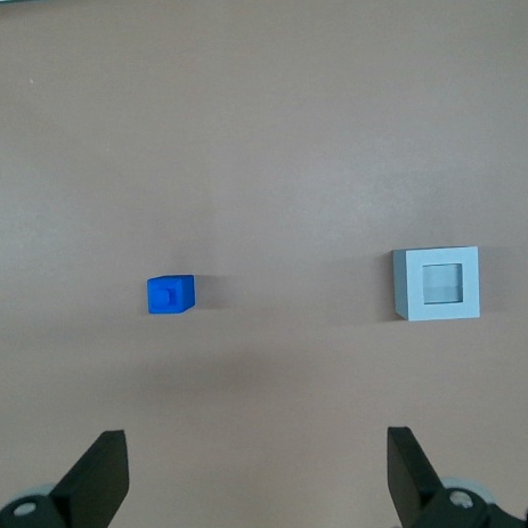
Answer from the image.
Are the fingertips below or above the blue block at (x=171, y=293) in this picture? below
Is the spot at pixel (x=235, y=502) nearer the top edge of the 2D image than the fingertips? no
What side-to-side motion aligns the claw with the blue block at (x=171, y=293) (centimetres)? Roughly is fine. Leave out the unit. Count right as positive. -14
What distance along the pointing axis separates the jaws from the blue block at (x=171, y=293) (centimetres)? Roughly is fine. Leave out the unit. 41
